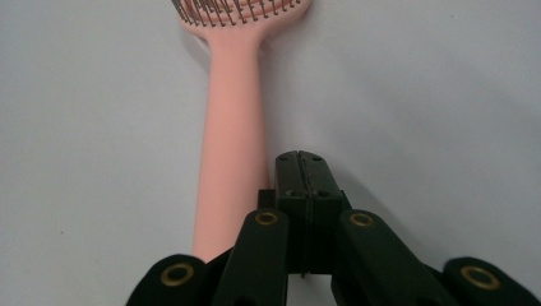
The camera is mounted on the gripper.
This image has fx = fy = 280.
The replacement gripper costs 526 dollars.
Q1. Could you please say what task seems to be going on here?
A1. Picking up a hairbrush

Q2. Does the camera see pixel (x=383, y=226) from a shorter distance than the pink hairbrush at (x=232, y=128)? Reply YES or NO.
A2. YES

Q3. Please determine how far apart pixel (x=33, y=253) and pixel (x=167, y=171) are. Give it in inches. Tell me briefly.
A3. The distance from pixel (x=33, y=253) to pixel (x=167, y=171) is 3 inches.

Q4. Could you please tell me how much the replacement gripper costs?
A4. The replacement gripper costs 526 dollars.

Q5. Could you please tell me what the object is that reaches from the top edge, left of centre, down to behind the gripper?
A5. A hairbrush

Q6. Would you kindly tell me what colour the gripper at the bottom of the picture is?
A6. The gripper is mostly black.

